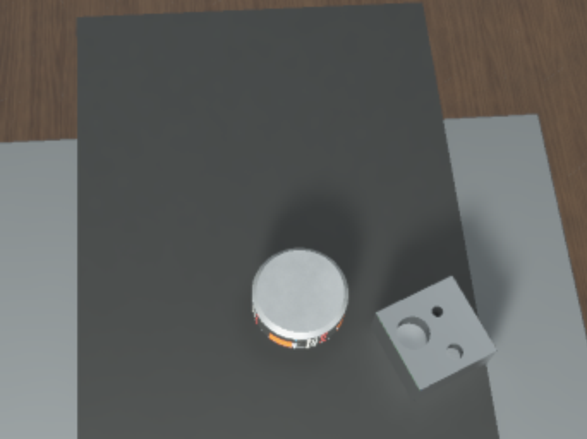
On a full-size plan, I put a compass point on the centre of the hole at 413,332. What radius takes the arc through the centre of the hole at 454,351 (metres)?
about 0.039 meters
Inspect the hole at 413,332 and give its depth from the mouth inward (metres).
about 0.020 meters
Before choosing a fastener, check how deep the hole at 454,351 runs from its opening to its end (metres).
about 0.013 meters
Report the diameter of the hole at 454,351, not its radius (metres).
about 0.015 meters
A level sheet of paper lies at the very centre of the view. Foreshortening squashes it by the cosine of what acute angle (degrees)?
about 24°
